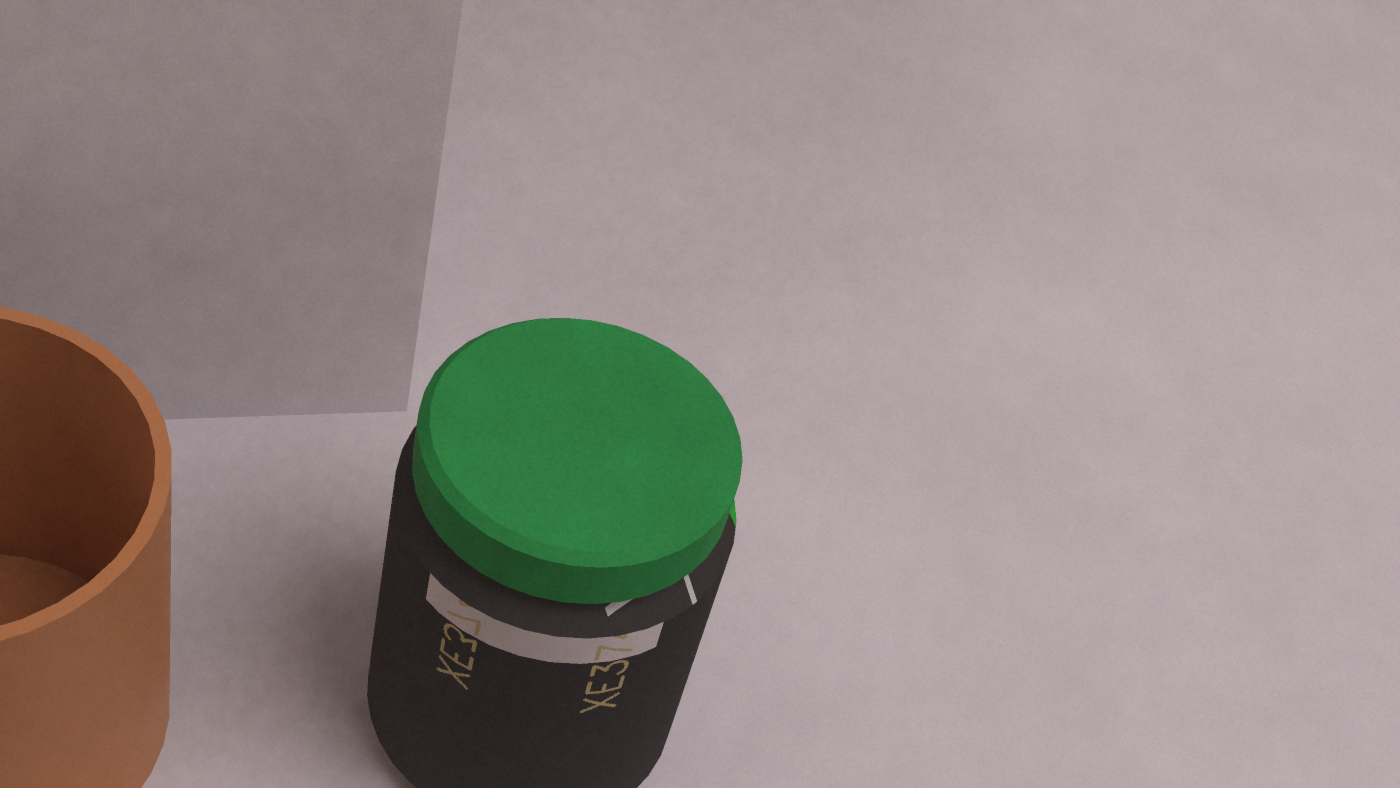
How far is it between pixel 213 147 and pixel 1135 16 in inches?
14.43

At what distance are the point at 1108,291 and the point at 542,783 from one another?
0.254 metres

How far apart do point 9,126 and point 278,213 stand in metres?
0.059

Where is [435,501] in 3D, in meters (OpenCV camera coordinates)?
(-0.048, 0.020, 0.362)

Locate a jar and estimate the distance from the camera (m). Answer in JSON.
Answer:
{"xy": [550, 559], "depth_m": 0.353}

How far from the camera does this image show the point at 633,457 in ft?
1.215

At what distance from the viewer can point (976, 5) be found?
660 mm

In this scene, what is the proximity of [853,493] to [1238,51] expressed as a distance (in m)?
0.262

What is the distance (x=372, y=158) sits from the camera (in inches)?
16.86

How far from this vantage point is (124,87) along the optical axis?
40.0cm

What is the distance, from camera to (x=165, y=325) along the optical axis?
0.452 metres

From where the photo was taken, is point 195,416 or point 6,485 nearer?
point 6,485

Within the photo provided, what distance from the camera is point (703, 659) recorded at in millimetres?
460

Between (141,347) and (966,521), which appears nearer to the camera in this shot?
(141,347)

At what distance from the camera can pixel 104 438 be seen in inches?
15.61

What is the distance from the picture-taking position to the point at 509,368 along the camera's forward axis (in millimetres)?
379

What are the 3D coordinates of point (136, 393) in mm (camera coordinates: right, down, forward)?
(-107, 0, 377)
